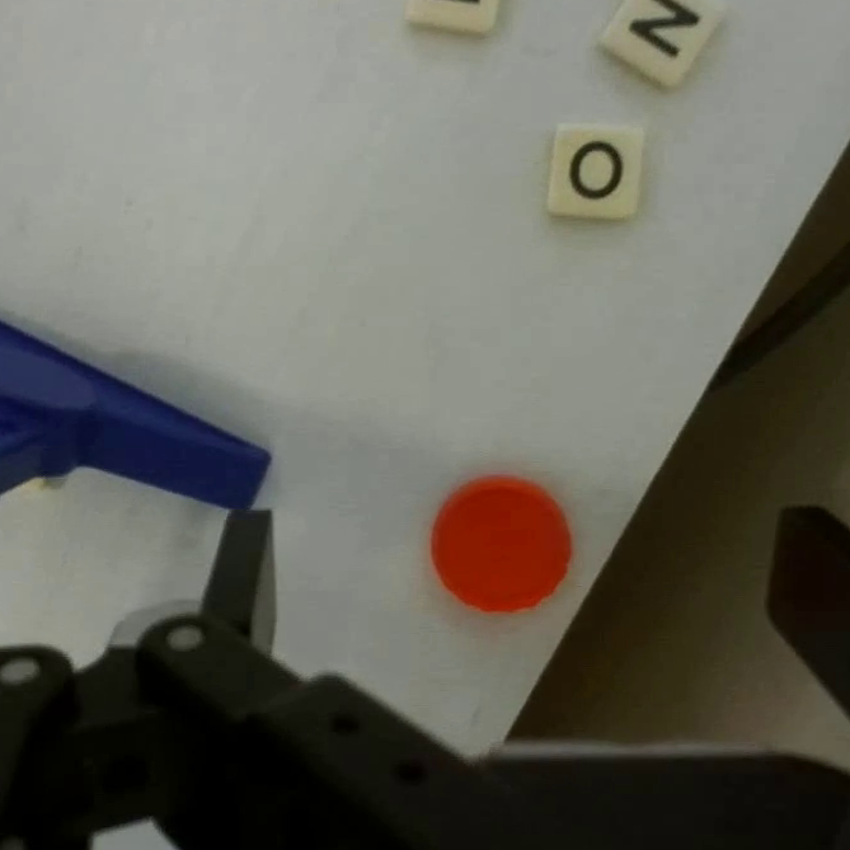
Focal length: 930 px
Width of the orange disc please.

0.032m

